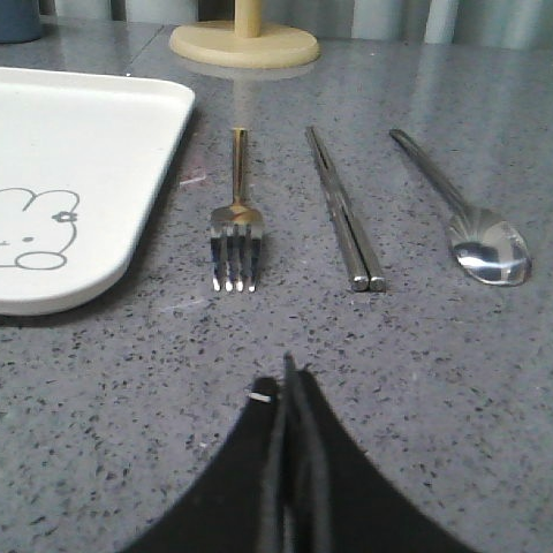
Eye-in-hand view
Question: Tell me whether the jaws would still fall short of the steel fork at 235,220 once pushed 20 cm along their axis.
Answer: No.

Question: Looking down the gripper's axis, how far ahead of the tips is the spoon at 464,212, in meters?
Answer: About 0.186 m.

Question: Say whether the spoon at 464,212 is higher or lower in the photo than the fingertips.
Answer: Higher.

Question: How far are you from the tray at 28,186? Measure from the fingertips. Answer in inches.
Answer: About 9.3 in.

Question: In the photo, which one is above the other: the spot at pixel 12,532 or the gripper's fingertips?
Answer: The gripper's fingertips.

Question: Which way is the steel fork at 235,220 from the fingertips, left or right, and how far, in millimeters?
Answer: 23 mm to the left.

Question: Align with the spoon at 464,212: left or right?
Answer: Right.

